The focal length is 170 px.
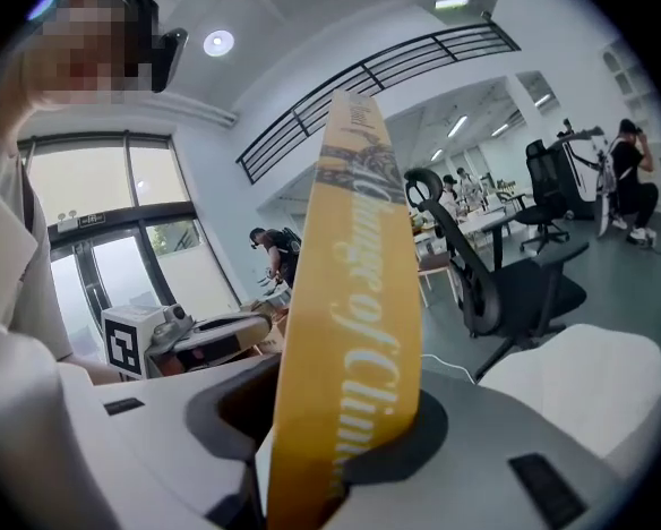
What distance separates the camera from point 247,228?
2.805 meters

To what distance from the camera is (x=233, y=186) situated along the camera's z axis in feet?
9.215

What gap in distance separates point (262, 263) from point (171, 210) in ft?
5.558

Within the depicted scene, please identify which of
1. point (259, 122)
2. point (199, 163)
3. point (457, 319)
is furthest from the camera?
point (259, 122)

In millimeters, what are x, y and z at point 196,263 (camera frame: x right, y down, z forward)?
(-1982, -40, 2117)

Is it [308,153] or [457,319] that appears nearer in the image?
[457,319]

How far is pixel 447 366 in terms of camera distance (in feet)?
2.865

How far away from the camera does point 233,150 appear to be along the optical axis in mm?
3086

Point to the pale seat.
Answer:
[578,370]

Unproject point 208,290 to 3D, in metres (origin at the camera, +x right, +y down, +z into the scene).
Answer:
(-1.801, 0.369, 2.171)

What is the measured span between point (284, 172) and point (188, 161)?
167.6cm

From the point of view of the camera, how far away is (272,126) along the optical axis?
2618 mm

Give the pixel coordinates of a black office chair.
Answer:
[494, 285]

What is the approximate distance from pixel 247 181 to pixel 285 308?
2847mm

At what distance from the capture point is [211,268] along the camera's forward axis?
229.8cm

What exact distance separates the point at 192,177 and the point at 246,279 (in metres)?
1.891

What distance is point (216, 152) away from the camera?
2.642m

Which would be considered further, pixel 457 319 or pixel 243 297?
pixel 243 297

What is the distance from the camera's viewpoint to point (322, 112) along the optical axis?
2.349m
